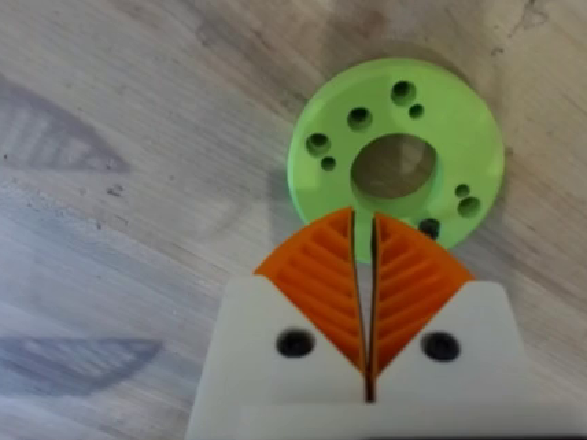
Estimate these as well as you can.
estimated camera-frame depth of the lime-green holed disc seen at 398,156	216 millimeters
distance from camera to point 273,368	128 millimeters
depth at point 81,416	314 millimeters
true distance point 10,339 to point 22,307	25 millimeters
